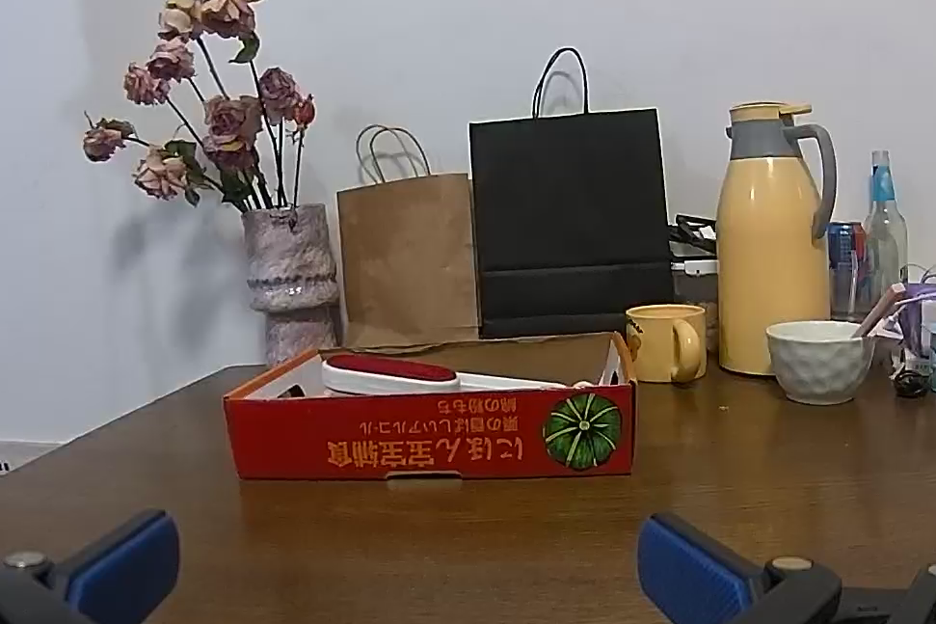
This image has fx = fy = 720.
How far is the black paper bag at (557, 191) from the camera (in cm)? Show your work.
Physical span ~ 25.1 cm
Opposite edges: (473, 198), (663, 184)
Apparent span = sqrt((663 - 473)**2 + (198 - 184)**2) = 191 px
Distance from the camera = focal length * physical span / apparent span = 720 * 25.1 / 191 = 94.6 cm
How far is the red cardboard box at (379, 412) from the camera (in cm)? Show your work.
Physical span ~ 32.2 cm
Opposite edges: (226, 419), (633, 402)
Apparent span = sqrt((633 - 226)**2 + (419 - 402)**2) = 407 px
Distance from the camera = focal length * physical span / apparent span = 720 * 32.2 / 407 = 57.0 cm
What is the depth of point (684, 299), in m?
0.885
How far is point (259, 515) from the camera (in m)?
0.512
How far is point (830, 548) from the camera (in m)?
0.359
